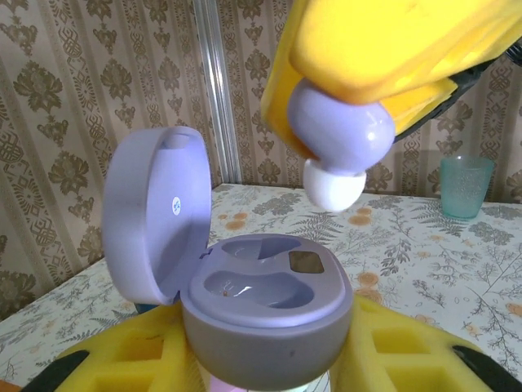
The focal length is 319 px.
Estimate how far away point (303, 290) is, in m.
0.07
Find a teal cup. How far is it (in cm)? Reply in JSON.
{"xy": [467, 186], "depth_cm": 52.3}
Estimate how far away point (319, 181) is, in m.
0.06
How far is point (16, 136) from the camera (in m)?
0.45
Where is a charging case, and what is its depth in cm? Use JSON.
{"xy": [265, 313], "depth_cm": 5.7}
